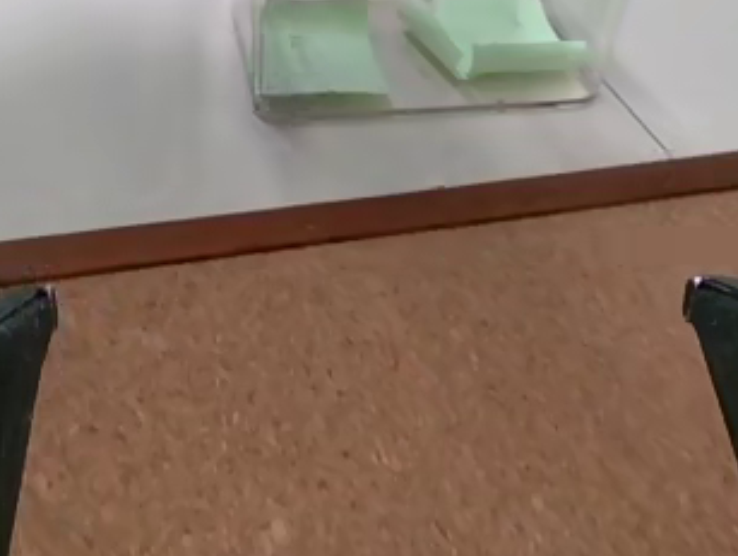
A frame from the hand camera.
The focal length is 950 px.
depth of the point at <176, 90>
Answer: Approx. 36.9 cm.
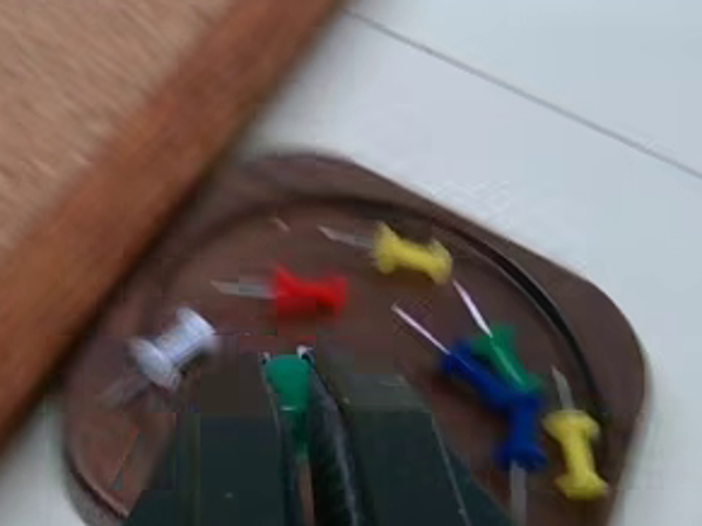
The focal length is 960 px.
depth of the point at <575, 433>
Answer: Approx. 16.5 cm.
